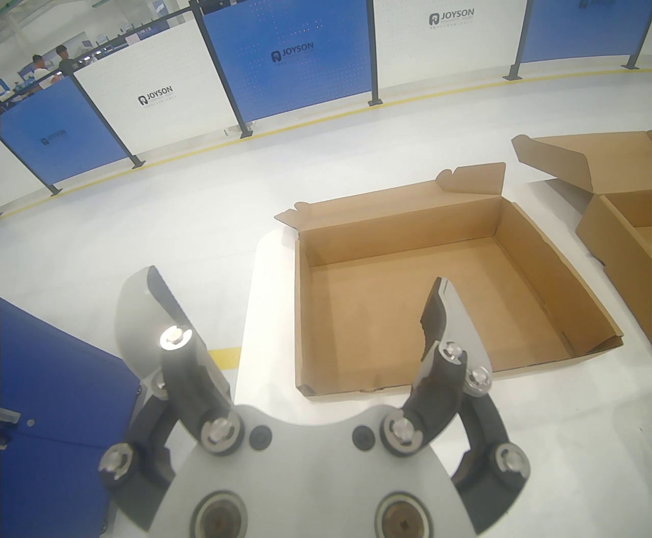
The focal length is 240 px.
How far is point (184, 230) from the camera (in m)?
1.899
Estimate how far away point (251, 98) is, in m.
2.565
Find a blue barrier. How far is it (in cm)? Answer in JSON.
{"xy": [286, 55], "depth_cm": 226.9}
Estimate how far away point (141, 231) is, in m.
2.027
